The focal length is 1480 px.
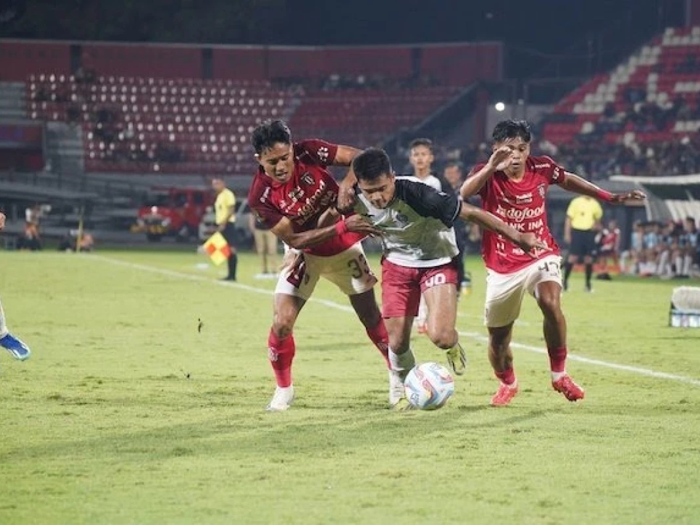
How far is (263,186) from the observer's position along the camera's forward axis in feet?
34.5

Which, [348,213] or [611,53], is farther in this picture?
[611,53]

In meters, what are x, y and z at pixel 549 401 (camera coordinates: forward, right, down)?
(11.27, 1.52, 1.06)

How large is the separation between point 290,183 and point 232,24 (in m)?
57.1

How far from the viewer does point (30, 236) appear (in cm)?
4480

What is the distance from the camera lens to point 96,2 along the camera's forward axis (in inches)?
2639

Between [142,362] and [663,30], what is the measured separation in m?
44.6

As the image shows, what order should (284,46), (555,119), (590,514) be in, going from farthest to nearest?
(284,46)
(555,119)
(590,514)

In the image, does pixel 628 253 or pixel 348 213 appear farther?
pixel 628 253

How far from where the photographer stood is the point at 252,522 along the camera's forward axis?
6.70 metres

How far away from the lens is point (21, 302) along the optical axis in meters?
22.7

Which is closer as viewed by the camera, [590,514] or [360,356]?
[590,514]

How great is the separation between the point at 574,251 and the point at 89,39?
137 ft

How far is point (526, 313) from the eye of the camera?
2153 centimetres

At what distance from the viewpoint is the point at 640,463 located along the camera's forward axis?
8.28 m

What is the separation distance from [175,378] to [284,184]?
2971mm

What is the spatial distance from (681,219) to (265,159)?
89.0ft

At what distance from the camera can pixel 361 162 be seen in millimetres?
9929

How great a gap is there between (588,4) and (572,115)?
6831 millimetres

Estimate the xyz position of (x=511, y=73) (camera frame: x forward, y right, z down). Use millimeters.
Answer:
(61292, 6668, -7838)

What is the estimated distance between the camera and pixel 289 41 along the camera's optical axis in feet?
216

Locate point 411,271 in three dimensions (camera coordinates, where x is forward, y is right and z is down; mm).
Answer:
(10669, 445, 62)

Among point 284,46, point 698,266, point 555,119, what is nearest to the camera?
point 698,266
